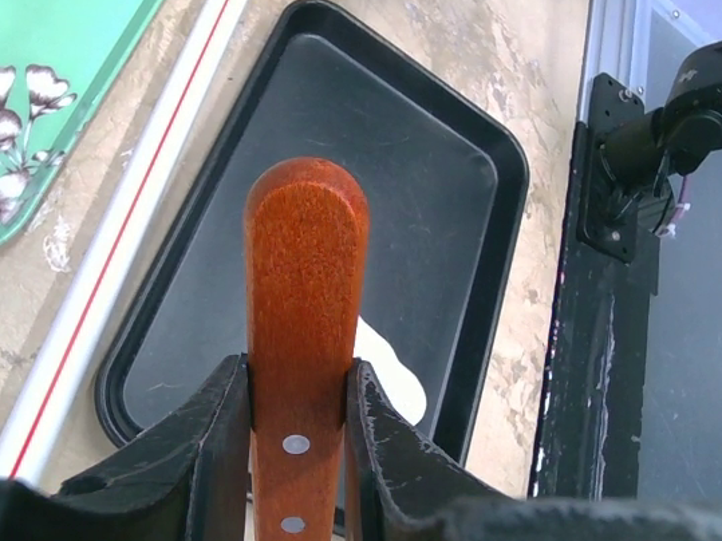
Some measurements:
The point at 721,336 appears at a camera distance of 24 inches.
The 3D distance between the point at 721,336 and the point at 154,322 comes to 23 inches.
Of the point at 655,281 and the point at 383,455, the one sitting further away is the point at 655,281.
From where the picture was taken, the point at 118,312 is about 12 inches away.
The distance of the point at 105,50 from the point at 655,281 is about 21 inches.
